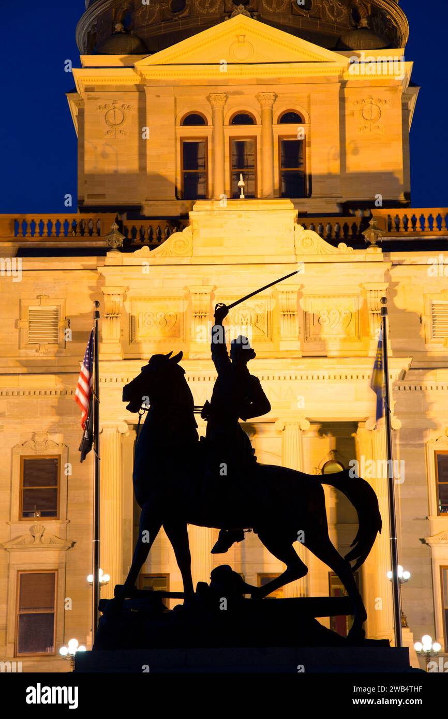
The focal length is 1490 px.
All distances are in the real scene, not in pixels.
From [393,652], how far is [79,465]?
2690cm

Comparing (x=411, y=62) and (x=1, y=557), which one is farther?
(x=411, y=62)

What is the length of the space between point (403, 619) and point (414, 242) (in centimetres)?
1312

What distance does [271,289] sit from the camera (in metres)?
44.9

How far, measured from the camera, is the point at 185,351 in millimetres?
44312

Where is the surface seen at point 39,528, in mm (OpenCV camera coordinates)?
(-5427, 4970, 43969)

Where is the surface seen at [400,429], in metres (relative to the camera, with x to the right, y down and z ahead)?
(5.32, 2.10, 45.09)

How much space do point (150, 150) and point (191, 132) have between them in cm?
157

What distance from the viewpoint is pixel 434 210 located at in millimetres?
48469

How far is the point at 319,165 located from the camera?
172 ft

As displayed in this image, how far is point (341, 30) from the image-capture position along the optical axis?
56.1 meters

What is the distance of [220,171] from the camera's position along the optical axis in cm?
5212

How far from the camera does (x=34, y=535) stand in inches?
1730

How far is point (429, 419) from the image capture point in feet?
148

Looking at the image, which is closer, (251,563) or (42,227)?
(251,563)

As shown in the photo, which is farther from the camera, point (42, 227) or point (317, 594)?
point (42, 227)

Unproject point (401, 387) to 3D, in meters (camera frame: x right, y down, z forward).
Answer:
(5.39, 0.84, 45.47)

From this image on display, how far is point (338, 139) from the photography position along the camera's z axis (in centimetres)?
5269

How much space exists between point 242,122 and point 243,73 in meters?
1.72

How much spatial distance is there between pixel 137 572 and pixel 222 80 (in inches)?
1396
